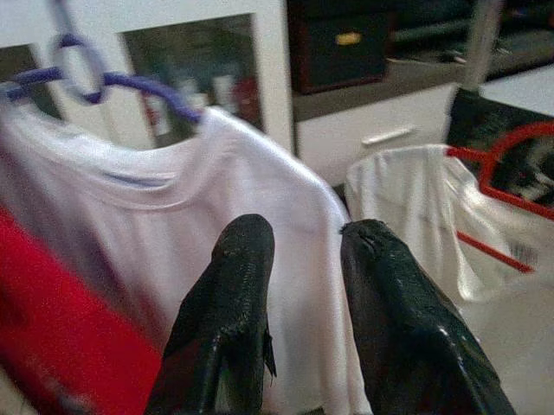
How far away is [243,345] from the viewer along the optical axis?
61 mm

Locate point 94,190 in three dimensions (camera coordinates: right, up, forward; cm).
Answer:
(-14.1, 1.4, 26.6)

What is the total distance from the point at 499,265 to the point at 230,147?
0.310 meters

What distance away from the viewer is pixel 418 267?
2.81 inches

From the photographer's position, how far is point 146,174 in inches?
9.08

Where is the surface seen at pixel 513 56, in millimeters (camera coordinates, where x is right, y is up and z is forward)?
(714, 466, 1070)

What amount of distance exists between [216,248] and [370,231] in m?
0.035

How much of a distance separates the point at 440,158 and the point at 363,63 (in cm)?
69.0

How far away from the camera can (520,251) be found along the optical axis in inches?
13.24

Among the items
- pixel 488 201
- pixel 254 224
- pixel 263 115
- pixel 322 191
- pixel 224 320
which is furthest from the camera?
pixel 263 115

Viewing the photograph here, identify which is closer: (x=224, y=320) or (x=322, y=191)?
(x=224, y=320)

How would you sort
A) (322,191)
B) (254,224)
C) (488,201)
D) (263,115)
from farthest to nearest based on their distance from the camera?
1. (263,115)
2. (488,201)
3. (322,191)
4. (254,224)

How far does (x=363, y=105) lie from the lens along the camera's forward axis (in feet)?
3.274

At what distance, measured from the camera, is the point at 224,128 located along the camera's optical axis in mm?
196

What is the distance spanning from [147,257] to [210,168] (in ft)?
0.371

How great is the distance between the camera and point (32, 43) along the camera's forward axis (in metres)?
0.497

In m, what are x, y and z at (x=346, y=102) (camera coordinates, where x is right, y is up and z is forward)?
(0.181, 0.290, 0.959)

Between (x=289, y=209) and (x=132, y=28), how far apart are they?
1.686ft

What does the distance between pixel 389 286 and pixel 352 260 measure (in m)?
0.016

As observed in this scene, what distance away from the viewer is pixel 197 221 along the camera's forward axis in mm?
246

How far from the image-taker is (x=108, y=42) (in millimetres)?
549

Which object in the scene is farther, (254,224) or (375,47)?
(375,47)
